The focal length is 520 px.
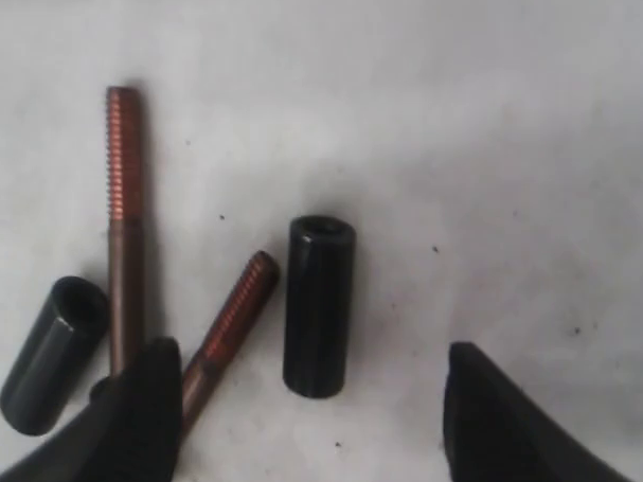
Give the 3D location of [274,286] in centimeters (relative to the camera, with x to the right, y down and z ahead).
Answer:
(-1.2, 1.2, 13.4)

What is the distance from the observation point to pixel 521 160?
0.13 meters

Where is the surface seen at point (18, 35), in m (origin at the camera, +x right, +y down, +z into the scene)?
(-0.075, -0.051, 0.126)

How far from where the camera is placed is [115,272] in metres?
0.13

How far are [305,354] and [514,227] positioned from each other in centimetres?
6.1

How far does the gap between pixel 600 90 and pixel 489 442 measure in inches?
3.26

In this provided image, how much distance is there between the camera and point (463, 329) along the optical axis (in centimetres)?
14.1

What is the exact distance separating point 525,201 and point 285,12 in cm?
7.4

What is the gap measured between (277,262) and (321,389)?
3.4 cm

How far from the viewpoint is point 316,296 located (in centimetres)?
12.1

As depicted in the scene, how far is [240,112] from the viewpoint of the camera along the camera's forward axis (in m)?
0.13

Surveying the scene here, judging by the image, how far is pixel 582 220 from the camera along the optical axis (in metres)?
0.13

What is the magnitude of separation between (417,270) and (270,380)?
0.171ft

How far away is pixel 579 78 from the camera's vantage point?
0.12 metres

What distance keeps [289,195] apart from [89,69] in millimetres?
58

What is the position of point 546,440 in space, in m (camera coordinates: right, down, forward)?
(0.036, 0.031, 0.084)

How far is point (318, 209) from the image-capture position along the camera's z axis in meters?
0.13

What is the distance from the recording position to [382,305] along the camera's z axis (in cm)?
14.0
